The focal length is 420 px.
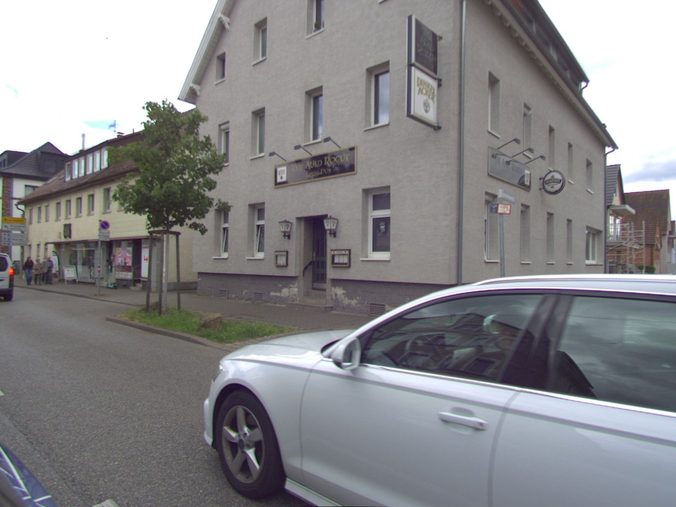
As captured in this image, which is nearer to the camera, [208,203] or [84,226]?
[208,203]

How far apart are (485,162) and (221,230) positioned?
394 inches

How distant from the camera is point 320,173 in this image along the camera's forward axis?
12.3 meters

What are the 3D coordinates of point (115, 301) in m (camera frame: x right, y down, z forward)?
(-8.56, 1.78, 16.33)

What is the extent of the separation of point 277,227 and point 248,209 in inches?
70.8

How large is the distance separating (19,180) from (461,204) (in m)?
45.6

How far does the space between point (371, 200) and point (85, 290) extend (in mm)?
17805

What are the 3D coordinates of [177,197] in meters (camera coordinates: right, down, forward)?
(-3.77, -1.27, 9.96)

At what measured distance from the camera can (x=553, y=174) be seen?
14156mm

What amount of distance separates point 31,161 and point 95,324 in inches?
1662

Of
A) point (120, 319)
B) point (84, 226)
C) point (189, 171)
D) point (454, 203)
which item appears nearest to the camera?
point (454, 203)

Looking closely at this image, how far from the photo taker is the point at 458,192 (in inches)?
381

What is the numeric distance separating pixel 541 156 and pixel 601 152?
13.1m

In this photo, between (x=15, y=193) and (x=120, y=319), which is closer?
(x=120, y=319)

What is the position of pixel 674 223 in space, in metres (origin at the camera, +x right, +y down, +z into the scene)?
(57.79, -5.03, 71.73)

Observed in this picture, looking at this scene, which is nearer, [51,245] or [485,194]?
[485,194]

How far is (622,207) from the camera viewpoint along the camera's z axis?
1334 inches

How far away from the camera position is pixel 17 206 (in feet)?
132

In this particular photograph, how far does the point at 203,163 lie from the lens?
11.4 meters

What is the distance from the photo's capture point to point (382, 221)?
11.1 m

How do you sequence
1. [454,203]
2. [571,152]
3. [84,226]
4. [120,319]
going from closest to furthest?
[454,203] → [120,319] → [571,152] → [84,226]

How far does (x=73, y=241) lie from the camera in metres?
25.6

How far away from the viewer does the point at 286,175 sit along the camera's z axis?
13.3 m
